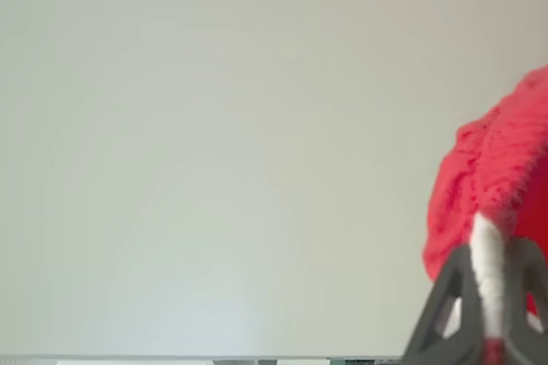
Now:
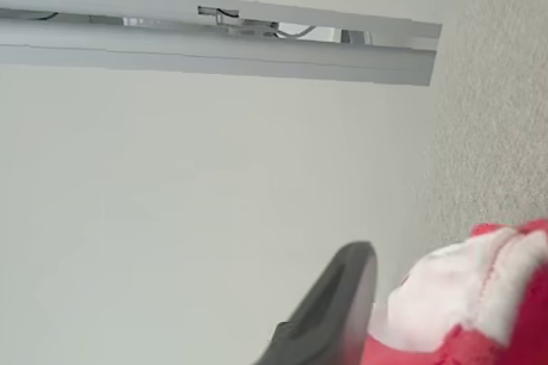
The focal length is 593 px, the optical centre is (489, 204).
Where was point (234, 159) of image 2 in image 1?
[362, 34]
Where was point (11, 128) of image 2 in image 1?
out of view
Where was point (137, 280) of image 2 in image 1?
[253, 158]
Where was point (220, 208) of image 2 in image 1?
[342, 89]
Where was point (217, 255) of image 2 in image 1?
[336, 141]
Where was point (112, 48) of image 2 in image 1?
out of view
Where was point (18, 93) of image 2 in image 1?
out of view
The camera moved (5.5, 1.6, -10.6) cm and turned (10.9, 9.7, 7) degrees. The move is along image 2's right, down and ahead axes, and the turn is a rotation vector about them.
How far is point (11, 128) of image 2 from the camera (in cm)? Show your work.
Match in image 1: out of view, so can't triangulate
Depth by eye ≈ 57.2 cm
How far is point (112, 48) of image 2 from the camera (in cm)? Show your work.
Match in image 1: out of view, so can't triangulate
Depth by eye ≈ 55.0 cm
